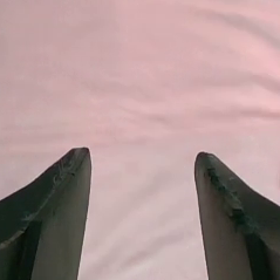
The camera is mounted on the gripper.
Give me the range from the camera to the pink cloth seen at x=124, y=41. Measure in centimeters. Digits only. 28.6
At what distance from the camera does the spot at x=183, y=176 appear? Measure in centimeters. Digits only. 33.7
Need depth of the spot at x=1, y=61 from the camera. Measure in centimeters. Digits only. 24.7
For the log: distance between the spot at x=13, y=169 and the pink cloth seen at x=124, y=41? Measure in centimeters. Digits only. 10.3
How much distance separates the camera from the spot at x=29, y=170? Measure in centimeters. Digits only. 27.1
